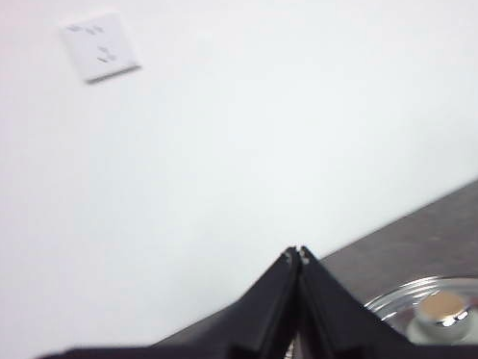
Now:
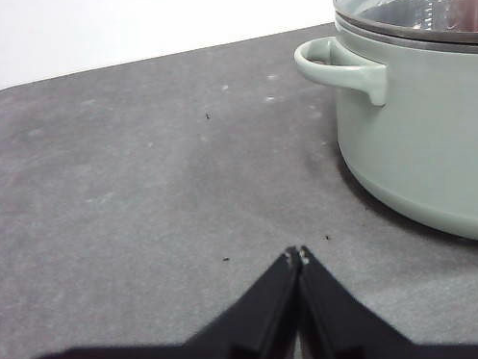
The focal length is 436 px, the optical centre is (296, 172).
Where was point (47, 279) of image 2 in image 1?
out of view
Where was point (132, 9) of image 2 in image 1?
[117, 304]
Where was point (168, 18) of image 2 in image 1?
[150, 301]
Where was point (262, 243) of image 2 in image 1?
out of view
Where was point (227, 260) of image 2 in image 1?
out of view
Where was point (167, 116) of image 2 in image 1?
out of view
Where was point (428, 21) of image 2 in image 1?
hidden
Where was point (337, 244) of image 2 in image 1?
out of view
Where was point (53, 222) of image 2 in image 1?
out of view
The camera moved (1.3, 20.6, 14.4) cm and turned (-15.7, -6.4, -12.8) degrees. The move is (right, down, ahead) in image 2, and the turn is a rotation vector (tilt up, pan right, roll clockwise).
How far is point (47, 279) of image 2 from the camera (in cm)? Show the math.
In image 1: out of view, so can't triangulate
Depth by eye: about 31.4 cm
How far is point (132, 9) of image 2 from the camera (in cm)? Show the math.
In image 1: (117, 304)
Lens distortion: small
Corrected for the turn = (117, 304) rotated by (15.7, 6.4, 12.8) degrees = (166, 145)
Parallax in y = 145 - 9 = 136 px
Pixels from centre = 145 - 172 = -27 px
Depth = (focal length * move down - pixels from centre * move ahead) / parallax = (436 * 20.6 - (-27) * 14.4) / 136 = (8981.6 - (-388.8)) / 136 = 9370.4 / 136 = 68.9 cm
